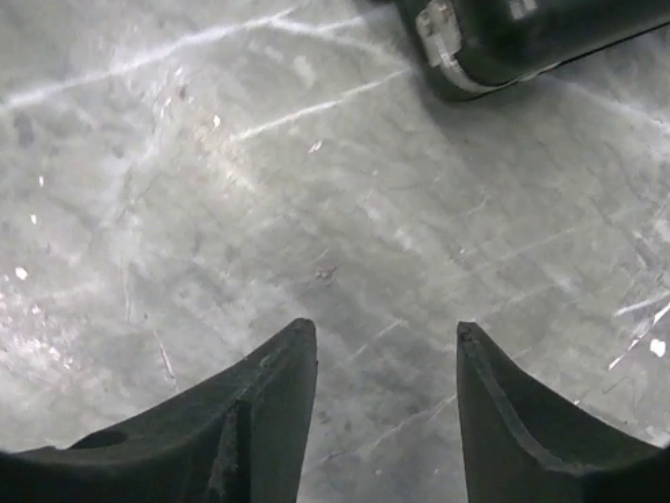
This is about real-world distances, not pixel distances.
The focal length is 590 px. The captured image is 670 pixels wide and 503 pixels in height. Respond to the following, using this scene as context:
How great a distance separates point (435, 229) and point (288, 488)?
0.099 m

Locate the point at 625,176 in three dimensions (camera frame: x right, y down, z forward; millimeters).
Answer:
(104, -27, 200)

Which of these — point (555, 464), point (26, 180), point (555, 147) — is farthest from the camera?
point (555, 147)

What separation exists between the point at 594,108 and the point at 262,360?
151mm

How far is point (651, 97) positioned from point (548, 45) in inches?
3.59

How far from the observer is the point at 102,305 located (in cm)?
17.7

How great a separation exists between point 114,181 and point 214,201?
0.028 m

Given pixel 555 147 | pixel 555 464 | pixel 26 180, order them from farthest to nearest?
pixel 555 147 > pixel 26 180 > pixel 555 464

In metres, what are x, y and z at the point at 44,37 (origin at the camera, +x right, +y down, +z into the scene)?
(-0.079, -0.059, 0.173)

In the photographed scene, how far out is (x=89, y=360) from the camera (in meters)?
0.177

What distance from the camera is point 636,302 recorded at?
7.95 inches

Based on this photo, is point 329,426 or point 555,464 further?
point 329,426

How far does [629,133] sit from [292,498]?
165mm

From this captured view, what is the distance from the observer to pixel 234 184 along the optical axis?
7.12 inches

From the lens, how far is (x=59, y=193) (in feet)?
0.573

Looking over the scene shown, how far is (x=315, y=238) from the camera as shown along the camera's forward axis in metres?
0.185

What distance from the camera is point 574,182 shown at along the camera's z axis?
7.75 inches

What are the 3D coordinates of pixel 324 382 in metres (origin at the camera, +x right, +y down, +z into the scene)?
(-0.003, 0.041, 0.187)

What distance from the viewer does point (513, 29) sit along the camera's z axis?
5.19 inches

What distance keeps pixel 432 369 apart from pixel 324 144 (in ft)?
0.263

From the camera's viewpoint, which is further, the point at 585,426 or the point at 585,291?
the point at 585,291

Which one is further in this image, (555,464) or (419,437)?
(419,437)

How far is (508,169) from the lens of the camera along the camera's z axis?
193 mm
